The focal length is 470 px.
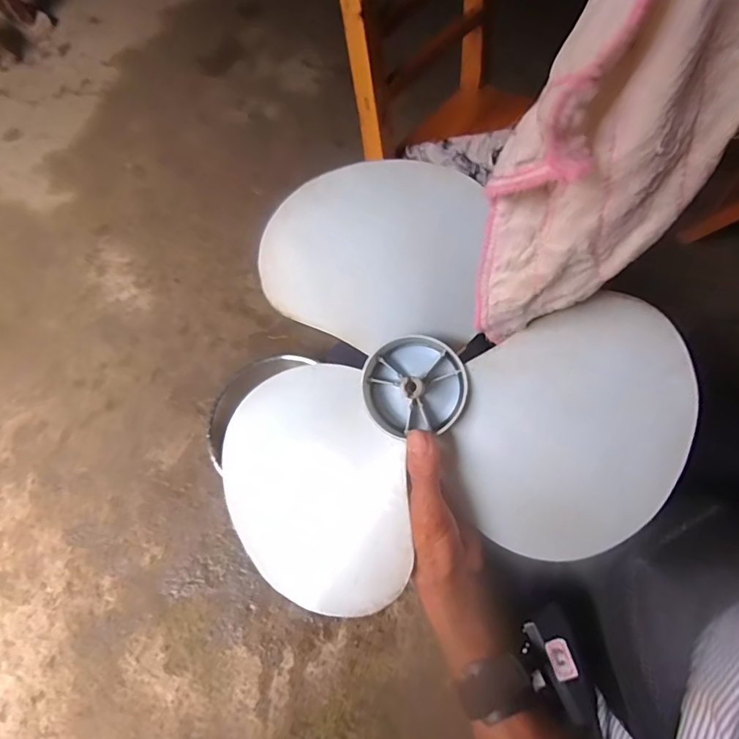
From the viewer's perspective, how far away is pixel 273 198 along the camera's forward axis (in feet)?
4.299

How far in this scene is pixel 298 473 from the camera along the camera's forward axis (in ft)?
1.266

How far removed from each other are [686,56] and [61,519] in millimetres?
1186

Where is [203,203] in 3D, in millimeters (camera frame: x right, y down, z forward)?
(-478, -478, 1348)

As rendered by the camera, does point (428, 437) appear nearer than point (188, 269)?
Yes

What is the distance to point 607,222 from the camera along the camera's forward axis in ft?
0.712

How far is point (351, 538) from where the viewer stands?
35.5 cm

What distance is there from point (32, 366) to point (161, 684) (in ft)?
2.499

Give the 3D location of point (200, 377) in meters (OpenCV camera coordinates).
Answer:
(-0.396, 0.020, 1.098)

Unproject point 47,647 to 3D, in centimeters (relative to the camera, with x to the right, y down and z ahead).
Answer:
(-60.2, 51.8, 87.7)

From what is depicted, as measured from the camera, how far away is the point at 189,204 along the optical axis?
135.3cm

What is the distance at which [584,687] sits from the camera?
0.318m

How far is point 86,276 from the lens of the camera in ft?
4.030

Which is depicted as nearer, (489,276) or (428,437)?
(489,276)

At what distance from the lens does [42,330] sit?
1.151m

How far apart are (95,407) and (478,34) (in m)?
1.073

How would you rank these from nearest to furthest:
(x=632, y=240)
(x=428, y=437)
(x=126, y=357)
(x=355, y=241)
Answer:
(x=632, y=240) < (x=428, y=437) < (x=355, y=241) < (x=126, y=357)

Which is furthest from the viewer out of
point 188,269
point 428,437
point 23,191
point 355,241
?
point 23,191

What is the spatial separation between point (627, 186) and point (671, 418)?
0.652 ft

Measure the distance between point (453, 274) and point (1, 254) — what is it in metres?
1.374

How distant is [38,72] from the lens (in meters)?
1.617

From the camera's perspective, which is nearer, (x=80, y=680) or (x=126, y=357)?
(x=80, y=680)

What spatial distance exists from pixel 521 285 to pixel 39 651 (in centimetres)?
108.7
